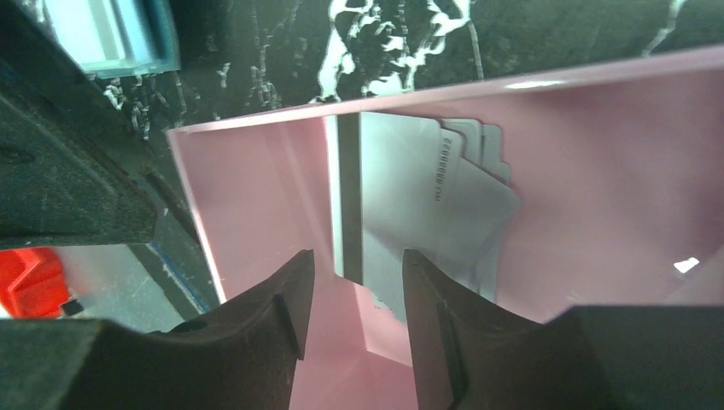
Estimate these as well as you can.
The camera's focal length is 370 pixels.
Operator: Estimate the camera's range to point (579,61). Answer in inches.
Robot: 4.5 in from the camera.
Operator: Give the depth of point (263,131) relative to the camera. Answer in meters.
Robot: Depth: 0.148 m.
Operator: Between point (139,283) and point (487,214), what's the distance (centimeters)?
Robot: I'd say 44.7 cm.
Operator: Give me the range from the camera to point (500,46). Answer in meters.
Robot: Its depth is about 0.126 m.
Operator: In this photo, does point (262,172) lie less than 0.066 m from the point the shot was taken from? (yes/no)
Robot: No
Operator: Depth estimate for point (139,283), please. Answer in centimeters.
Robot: The camera is 44.4 cm from point (139,283).
